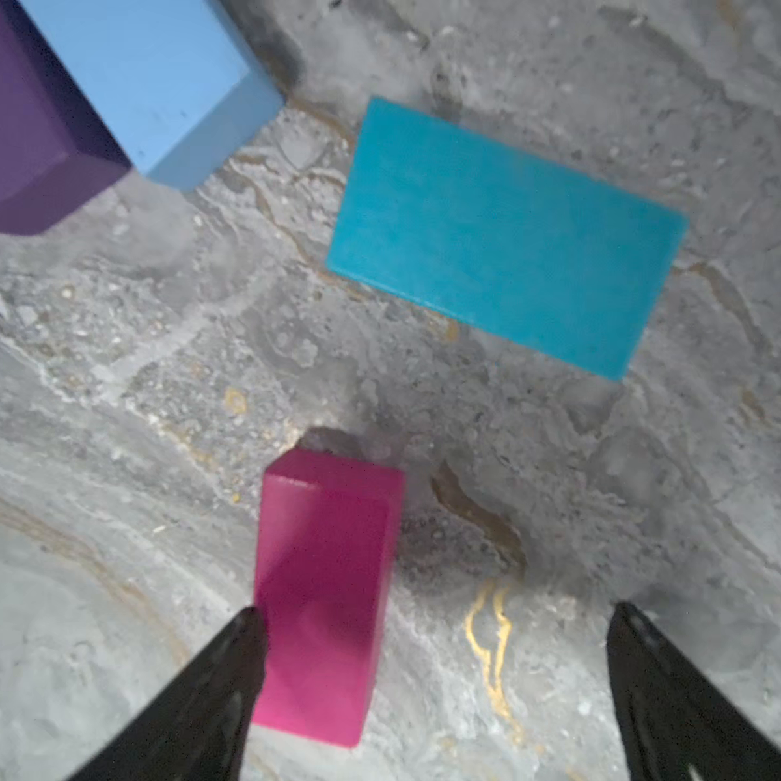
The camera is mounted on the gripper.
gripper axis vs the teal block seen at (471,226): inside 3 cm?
no
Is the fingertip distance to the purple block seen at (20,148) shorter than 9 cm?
no
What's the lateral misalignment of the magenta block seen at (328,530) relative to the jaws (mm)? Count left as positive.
+23
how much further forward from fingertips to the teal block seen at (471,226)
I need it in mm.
21
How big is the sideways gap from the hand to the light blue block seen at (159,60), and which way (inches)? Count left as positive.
+2.0
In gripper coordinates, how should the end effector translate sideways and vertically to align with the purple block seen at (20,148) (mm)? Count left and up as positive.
[+82, +88]
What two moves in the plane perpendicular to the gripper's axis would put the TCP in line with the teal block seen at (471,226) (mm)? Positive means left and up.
[-5, +76]
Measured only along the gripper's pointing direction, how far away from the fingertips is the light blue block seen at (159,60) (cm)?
3.2
